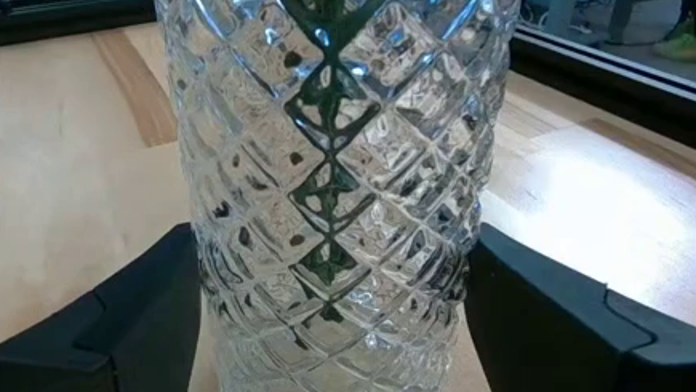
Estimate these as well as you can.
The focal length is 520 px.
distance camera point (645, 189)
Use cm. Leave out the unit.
21.2
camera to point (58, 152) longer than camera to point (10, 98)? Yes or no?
no
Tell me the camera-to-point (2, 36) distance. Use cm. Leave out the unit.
33.2
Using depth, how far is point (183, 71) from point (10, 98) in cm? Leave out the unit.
25.4
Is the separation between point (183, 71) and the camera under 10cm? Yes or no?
yes
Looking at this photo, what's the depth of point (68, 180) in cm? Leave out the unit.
20.2
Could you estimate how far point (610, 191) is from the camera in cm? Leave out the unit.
21.0
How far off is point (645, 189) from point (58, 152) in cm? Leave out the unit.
24.5
